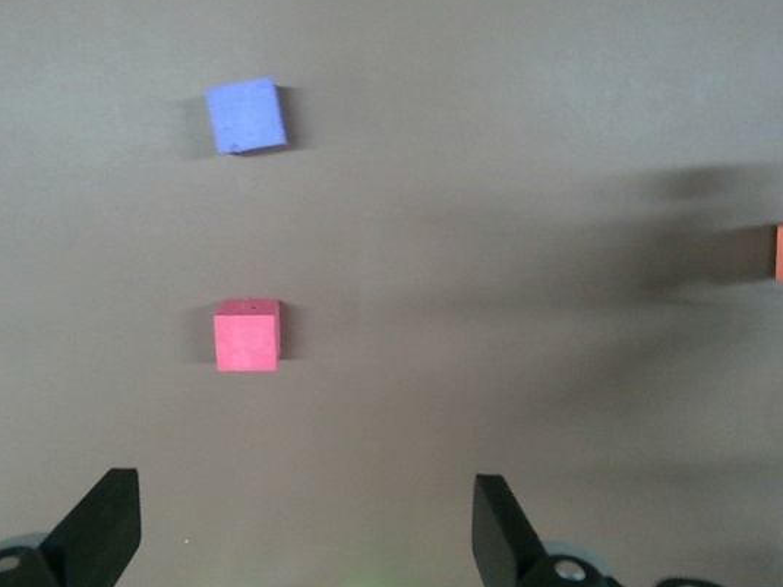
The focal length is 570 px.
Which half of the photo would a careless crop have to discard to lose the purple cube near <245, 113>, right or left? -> left
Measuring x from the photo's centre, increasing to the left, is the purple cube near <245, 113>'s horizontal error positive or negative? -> positive
